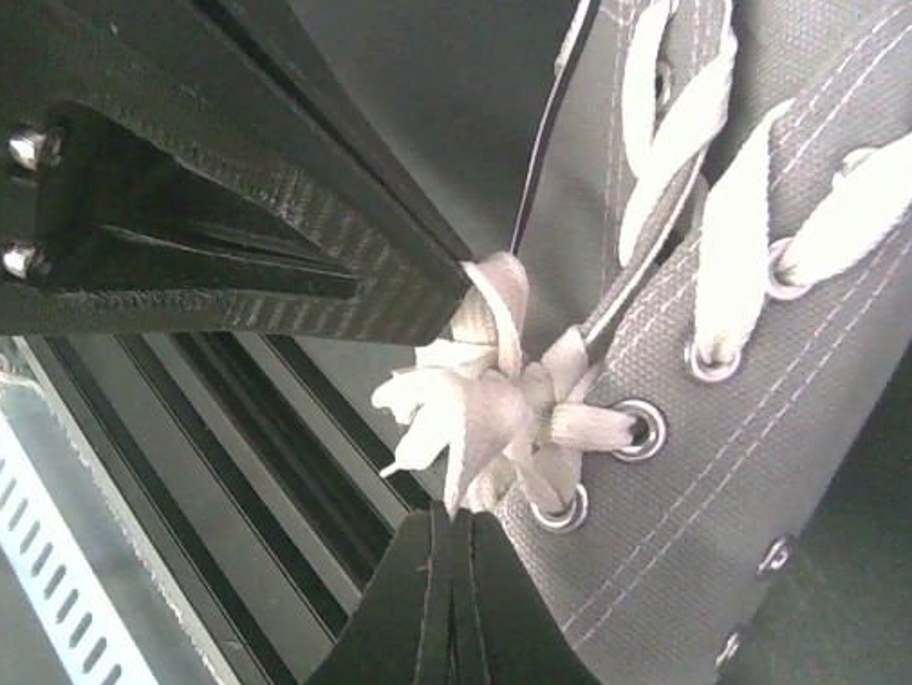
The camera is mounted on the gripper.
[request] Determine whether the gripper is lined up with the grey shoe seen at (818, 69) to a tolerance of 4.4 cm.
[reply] no
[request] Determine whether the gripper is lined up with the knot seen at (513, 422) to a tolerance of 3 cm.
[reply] yes
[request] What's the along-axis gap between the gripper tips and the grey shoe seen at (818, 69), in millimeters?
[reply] ~36 mm
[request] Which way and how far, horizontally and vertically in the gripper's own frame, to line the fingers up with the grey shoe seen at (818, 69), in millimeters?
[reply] 53 mm right / 58 mm up
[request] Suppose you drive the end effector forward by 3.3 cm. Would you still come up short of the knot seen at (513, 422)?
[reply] no
